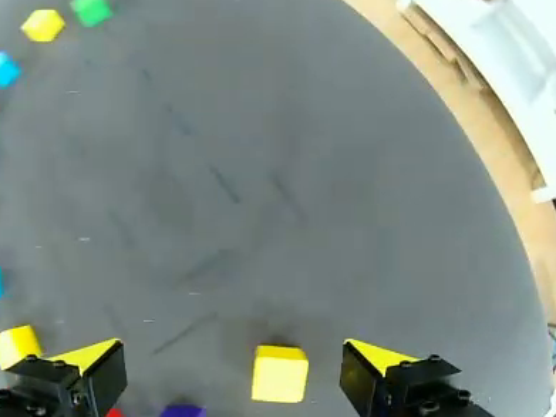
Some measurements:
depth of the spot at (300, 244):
212 millimeters
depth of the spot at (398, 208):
222 millimeters
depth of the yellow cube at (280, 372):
164 millimeters
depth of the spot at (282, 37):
245 millimeters
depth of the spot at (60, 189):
208 millimeters
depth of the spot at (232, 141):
223 millimeters
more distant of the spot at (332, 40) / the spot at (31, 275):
The spot at (332, 40)
